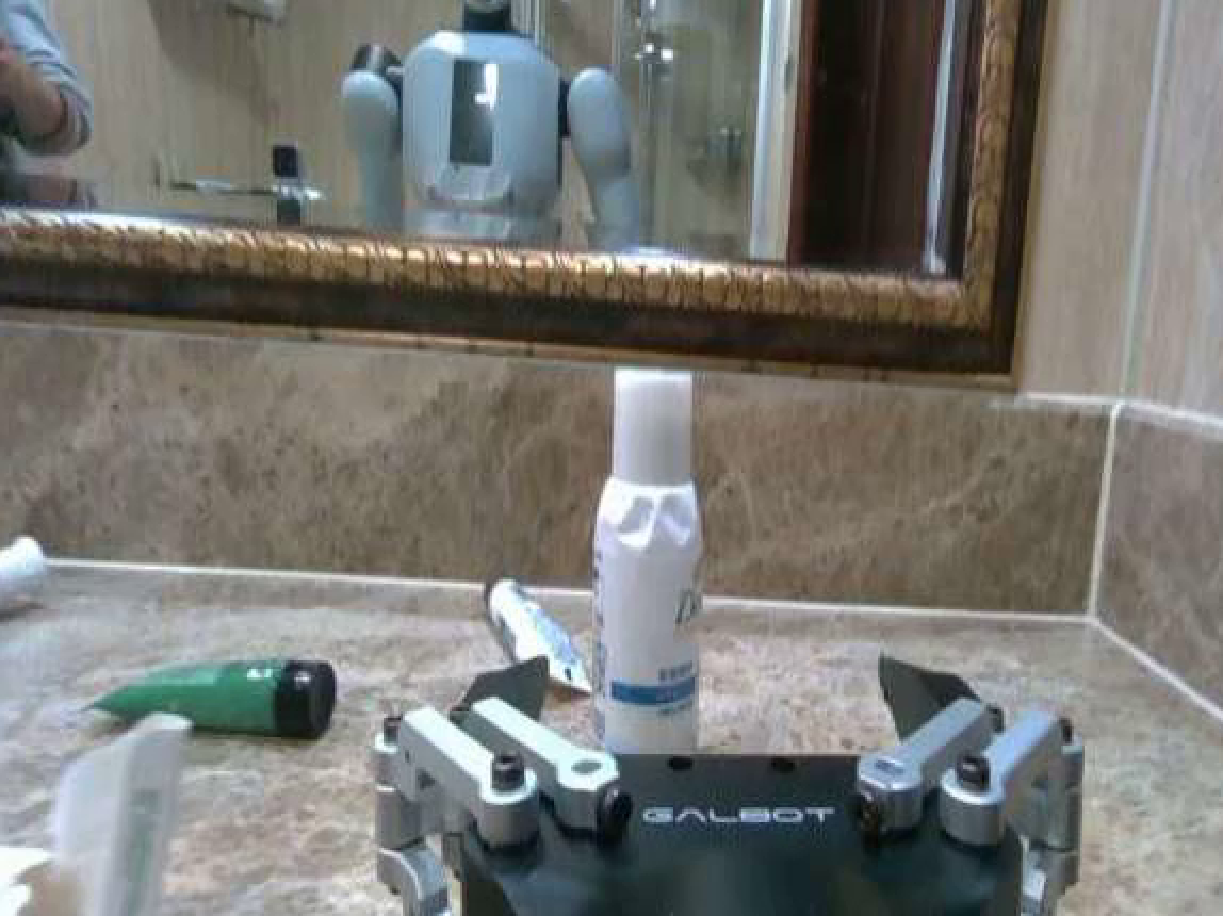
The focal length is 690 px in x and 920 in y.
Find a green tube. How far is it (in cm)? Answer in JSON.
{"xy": [214, 697], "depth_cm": 30.9}
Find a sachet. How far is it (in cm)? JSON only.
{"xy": [525, 625], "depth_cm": 39.2}
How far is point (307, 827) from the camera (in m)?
0.265
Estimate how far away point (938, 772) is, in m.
0.137
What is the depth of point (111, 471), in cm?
46.9
